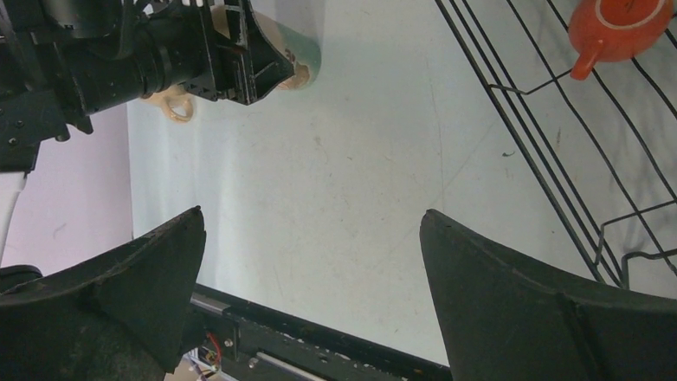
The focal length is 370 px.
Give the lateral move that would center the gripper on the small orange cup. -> 0.222 m to the right
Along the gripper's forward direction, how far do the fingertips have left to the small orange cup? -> around 0.174 m
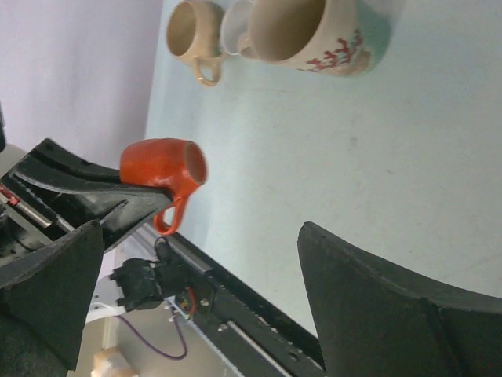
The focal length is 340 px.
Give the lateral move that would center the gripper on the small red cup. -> 0.030 m to the left
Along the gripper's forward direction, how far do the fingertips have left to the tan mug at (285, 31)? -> around 0.264 m
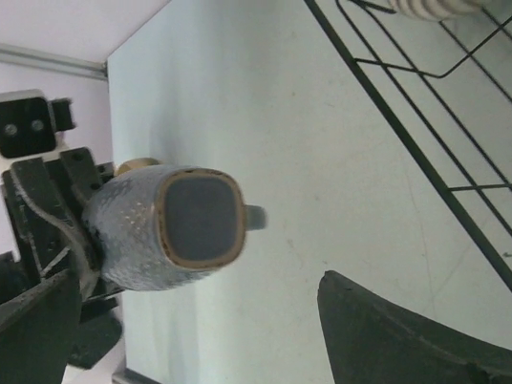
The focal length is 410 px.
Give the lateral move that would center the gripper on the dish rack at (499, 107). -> 0.249 m to the right
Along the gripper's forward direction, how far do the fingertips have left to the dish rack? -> around 0.211 m
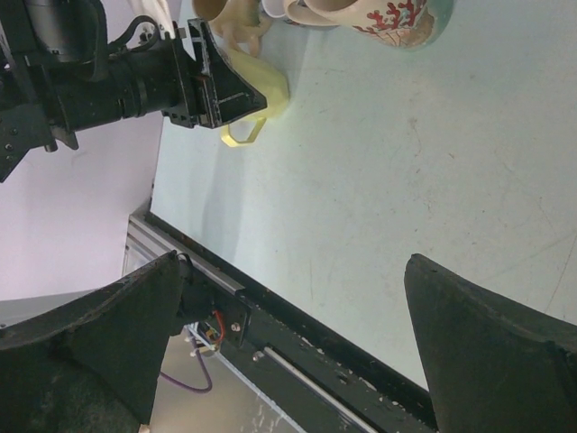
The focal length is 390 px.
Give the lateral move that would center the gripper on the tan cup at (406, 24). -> 0.100 m to the right
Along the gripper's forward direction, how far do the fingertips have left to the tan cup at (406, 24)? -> around 0.267 m
